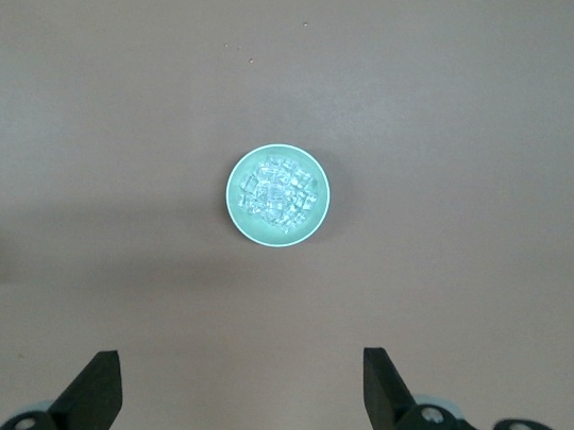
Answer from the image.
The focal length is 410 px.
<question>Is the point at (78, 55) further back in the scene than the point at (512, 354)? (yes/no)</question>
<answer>no</answer>
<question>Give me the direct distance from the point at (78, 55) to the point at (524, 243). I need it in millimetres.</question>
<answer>687 mm</answer>
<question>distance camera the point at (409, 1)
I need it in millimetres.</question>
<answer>553 mm</answer>
